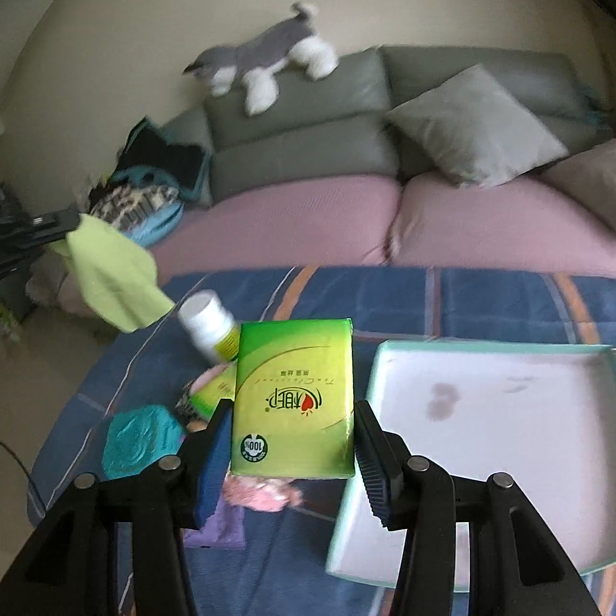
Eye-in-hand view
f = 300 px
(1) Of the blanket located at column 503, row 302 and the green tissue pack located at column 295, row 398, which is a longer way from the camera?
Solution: The blanket.
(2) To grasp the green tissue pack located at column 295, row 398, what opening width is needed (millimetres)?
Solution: Approximately 44 millimetres.
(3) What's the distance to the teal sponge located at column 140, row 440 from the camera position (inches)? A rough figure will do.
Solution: Approximately 9 inches.
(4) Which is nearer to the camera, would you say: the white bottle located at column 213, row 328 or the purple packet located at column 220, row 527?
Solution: The purple packet.
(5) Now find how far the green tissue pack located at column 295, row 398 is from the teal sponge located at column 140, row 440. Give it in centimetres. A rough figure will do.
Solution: Approximately 20 centimetres.
